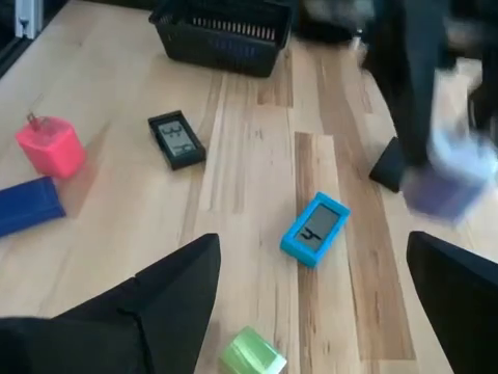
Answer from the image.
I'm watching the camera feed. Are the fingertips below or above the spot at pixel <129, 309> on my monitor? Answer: above
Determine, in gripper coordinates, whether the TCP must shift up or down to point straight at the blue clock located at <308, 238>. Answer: down
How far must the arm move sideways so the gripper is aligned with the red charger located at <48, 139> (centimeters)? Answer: left by 20.6 centimeters
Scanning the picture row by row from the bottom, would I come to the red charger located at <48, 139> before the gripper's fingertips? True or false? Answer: false
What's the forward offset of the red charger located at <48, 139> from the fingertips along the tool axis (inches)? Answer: 6.7 inches
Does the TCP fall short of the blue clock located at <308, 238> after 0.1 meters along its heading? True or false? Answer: true
